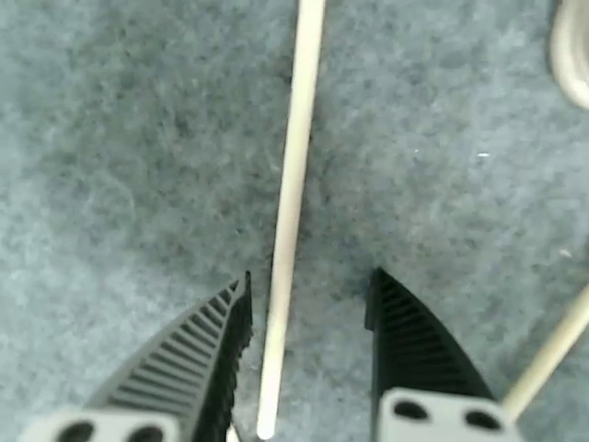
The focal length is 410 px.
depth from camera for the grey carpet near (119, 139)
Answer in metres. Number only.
0.132
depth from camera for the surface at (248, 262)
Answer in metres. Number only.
0.142
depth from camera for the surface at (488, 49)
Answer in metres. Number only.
0.121
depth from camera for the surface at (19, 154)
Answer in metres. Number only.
0.134
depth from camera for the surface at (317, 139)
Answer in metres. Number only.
0.130
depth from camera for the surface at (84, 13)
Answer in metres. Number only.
0.122
